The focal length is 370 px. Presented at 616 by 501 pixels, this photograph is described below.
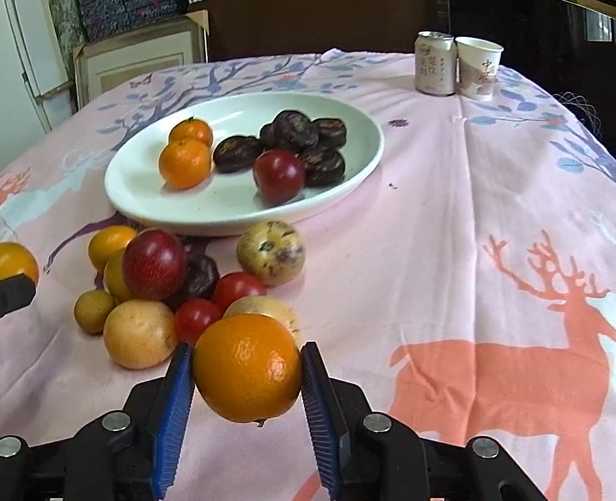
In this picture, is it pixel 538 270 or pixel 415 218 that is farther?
pixel 415 218

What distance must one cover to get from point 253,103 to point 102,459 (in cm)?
41.7

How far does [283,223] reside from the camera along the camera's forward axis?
22.4 cm

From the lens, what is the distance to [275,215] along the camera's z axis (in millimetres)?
235

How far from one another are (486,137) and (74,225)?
1.454ft

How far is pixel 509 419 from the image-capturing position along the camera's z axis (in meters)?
0.15

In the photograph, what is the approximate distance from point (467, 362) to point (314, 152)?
20.0 cm

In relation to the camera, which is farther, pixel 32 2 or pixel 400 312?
pixel 32 2

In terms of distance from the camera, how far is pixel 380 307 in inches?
8.42

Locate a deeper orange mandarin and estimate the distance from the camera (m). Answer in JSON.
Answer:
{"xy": [247, 367], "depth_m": 0.103}

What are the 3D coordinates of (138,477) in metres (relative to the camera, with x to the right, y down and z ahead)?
(-0.033, 0.047, 0.059)

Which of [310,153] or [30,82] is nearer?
[310,153]

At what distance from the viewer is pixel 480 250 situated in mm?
243

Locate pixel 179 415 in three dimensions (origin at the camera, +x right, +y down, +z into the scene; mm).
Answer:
(-34, 45, 89)

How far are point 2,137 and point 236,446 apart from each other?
1.53 m

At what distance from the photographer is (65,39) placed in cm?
119.6

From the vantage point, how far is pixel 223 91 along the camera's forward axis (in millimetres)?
564

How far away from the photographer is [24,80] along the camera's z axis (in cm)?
105.7
